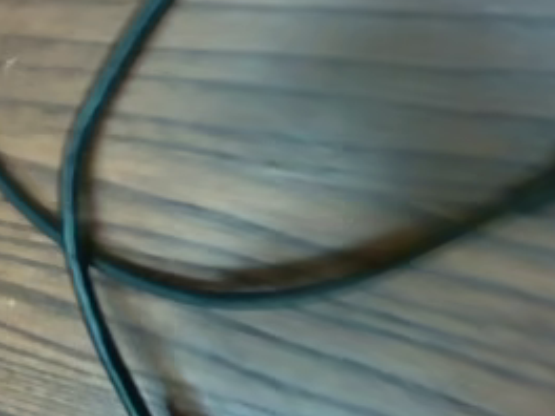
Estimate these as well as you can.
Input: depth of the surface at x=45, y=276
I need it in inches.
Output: 6.2 inches
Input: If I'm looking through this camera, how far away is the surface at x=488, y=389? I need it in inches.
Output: 5.6 inches
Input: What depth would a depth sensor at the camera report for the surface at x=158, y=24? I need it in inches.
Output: 5.6 inches
